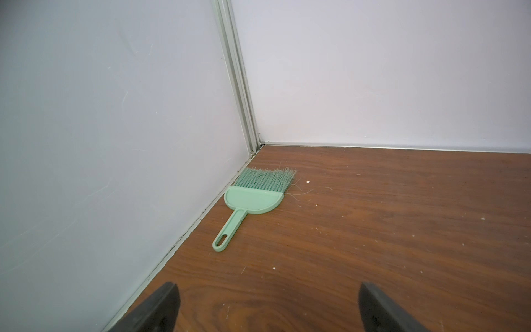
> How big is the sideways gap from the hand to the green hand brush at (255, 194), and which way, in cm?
left: 2.0 cm
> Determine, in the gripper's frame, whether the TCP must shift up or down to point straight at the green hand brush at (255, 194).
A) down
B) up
A
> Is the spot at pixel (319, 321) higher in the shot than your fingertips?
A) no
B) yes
A
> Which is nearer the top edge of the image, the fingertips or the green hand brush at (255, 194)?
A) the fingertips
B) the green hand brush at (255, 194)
B
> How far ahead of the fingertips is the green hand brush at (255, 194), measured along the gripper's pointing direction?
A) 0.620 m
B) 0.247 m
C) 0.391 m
B
